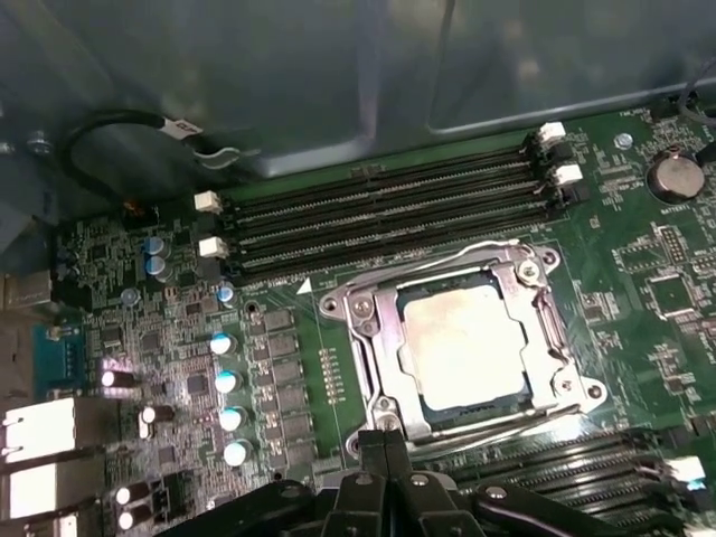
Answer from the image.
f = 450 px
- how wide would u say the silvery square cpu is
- 49 mm.
